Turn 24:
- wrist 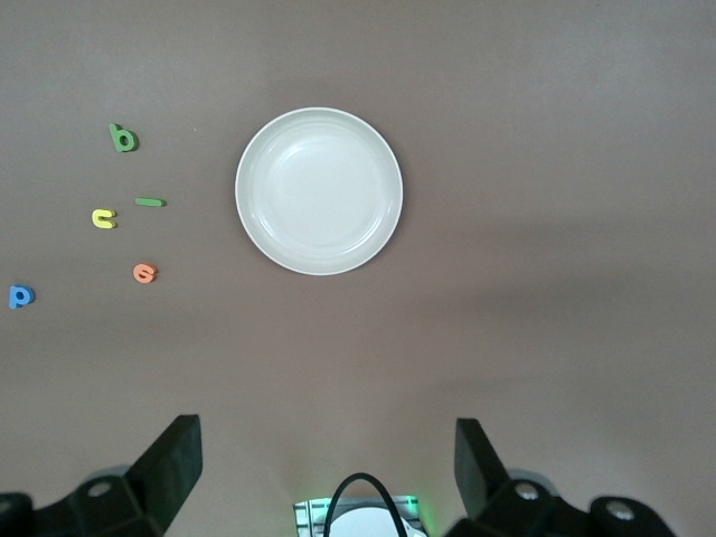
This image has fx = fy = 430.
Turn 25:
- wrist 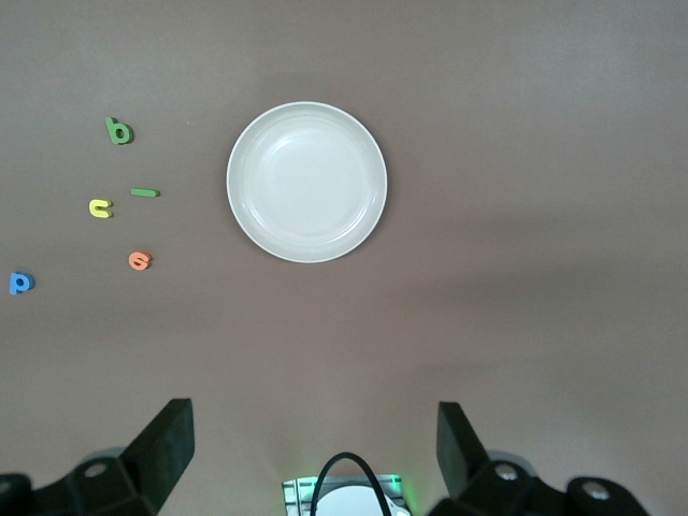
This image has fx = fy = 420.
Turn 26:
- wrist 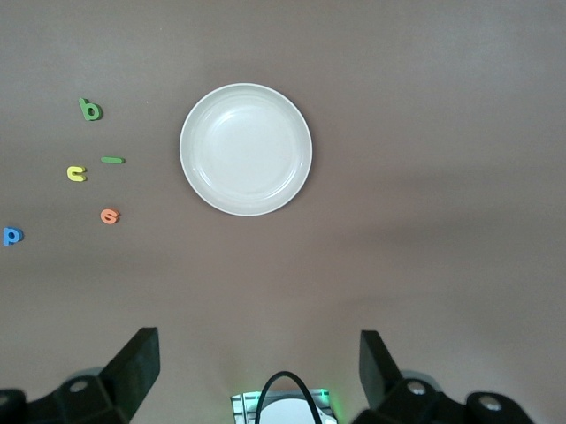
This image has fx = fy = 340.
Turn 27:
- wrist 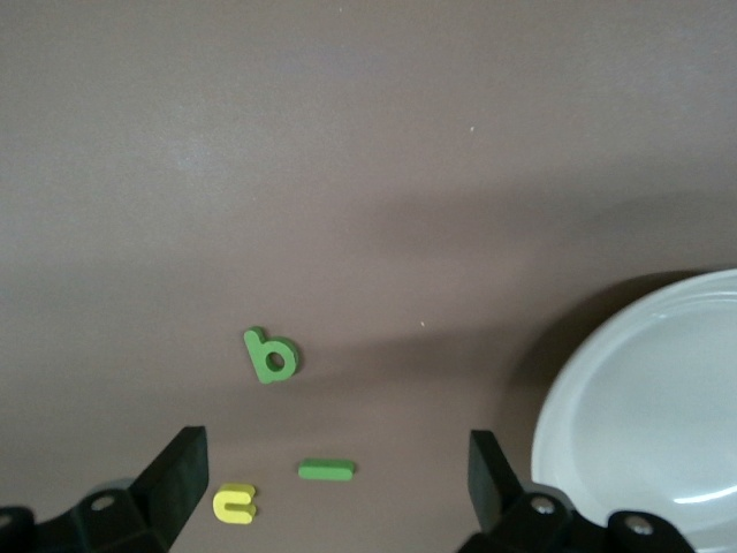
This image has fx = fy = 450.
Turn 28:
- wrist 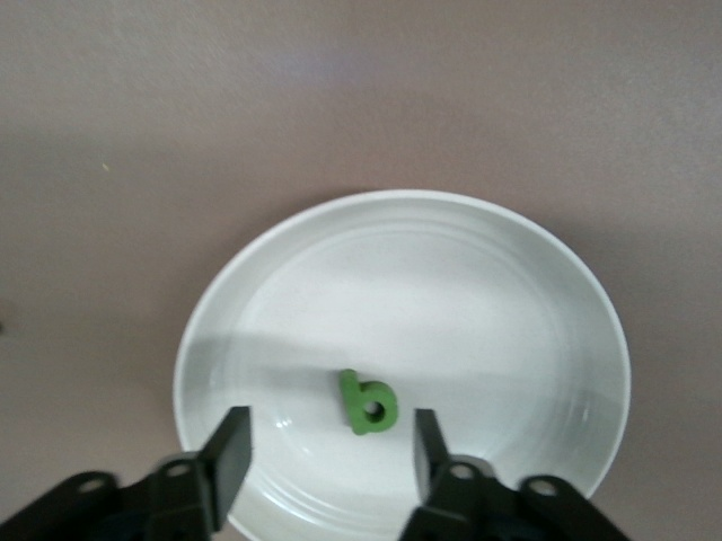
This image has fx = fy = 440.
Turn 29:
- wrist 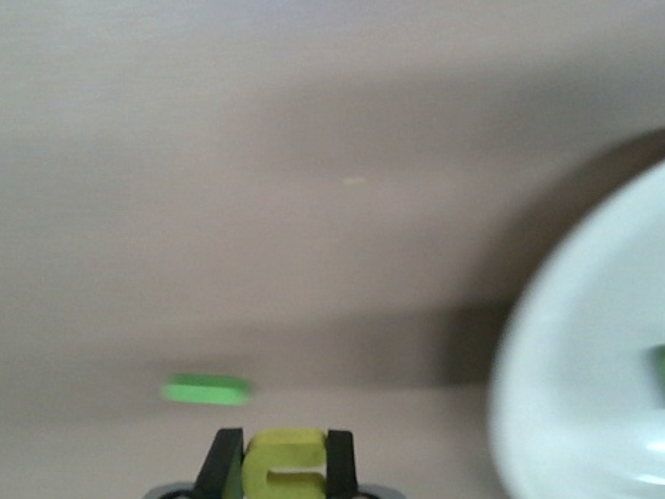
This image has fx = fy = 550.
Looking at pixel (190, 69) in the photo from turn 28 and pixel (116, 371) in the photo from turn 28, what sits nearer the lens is pixel (190, 69) in the photo from turn 28.
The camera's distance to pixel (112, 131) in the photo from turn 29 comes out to twenty centimetres.
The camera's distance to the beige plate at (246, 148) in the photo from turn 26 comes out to fifty-three centimetres.
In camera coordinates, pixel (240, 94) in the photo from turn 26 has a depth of fifty centimetres.
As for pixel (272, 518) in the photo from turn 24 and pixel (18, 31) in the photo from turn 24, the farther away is pixel (272, 518) in the photo from turn 24.
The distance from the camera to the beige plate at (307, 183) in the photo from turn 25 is fifty-four centimetres.
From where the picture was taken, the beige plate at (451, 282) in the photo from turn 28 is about twenty centimetres away.
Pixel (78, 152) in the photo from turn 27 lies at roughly twenty-four centimetres from the camera.
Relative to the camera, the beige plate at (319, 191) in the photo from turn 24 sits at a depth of fifty-three centimetres.
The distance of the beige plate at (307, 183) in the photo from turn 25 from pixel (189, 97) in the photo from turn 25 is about eighteen centimetres.
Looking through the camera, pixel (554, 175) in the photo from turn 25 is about fifty-four centimetres away.
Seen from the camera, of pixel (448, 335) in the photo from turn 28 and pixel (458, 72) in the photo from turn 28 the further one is pixel (448, 335) in the photo from turn 28.
